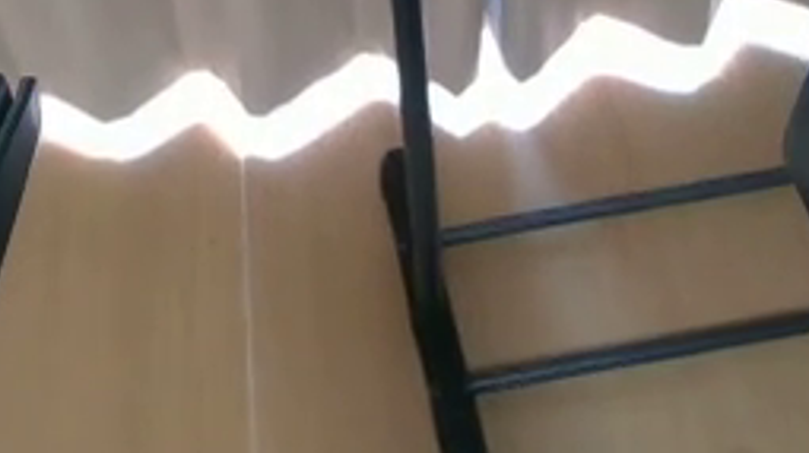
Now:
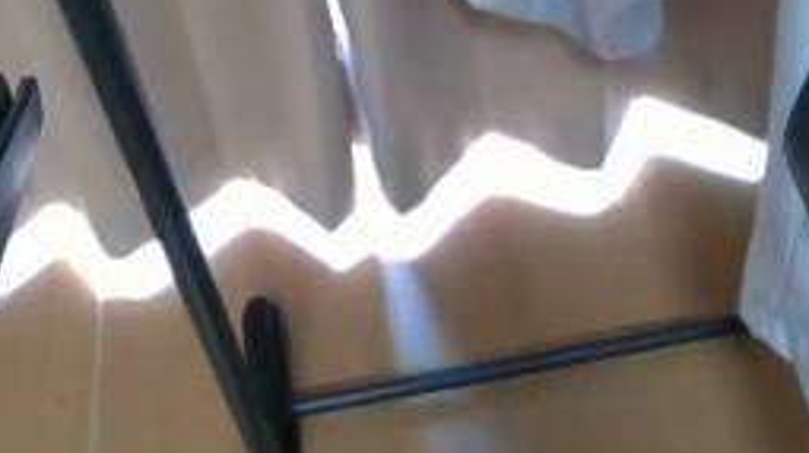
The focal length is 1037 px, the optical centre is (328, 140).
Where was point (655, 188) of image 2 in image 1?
[752, 66]
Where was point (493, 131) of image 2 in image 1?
[605, 12]
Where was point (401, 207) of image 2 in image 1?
[520, 76]
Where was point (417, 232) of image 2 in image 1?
[536, 97]
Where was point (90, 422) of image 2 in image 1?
[243, 256]
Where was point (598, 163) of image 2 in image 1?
[700, 42]
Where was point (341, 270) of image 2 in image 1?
[464, 130]
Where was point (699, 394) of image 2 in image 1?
[798, 226]
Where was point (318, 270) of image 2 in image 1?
[443, 130]
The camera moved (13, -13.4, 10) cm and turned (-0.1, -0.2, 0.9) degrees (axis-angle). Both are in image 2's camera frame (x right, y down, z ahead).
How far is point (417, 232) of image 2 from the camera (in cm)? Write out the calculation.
In image 1: (536, 97)
Lens distortion: small
Corrected for the turn = (536, 97) rotated by (0.1, 0.2, -0.9) degrees = (539, 92)
Parallax in y = 92 - 232 = -140 px
Pixels from centre = 92 - 140 = -48 px
Depth = (focal length * move down - pixels from centre * move ahead) / parallax = (1037 * (-13.4) - (-48) * 10) / (-140) = (-13895.8 - (-480)) / (-140) = -13415.8 / (-140) = 95.8 cm
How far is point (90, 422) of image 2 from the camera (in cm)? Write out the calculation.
In image 1: (243, 256)
Lens distortion: small
Corrected for the turn = (243, 256) rotated by (0.1, 0.2, -0.9) degrees = (248, 255)
Parallax in y = 255 - 422 = -167 px
Pixels from centre = 255 - 140 = 115 px
Depth = (focal length * move down - pixels from centre * move ahead) / parallax = (1037 * (-13.4) - 115 * 10) / (-167) = (-13895.8 - 1150) / (-167) = -15045.8 / (-167) = 90.1 cm
